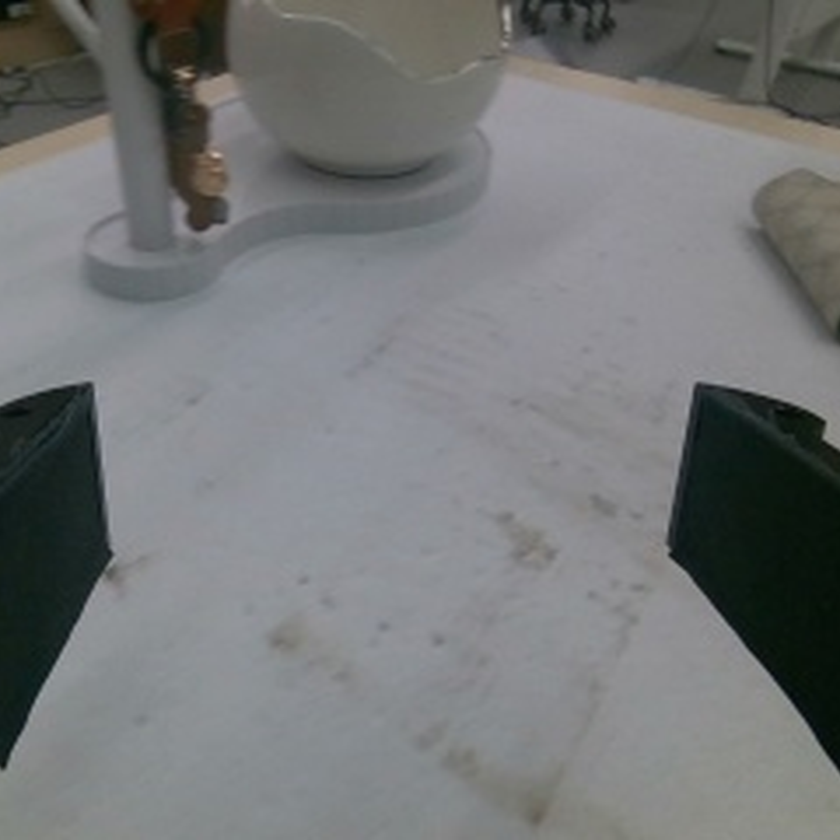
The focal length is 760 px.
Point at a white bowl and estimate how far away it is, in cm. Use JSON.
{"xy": [365, 75], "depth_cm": 31.9}
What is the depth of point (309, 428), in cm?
25.6
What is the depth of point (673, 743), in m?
0.177
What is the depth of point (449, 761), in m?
0.172
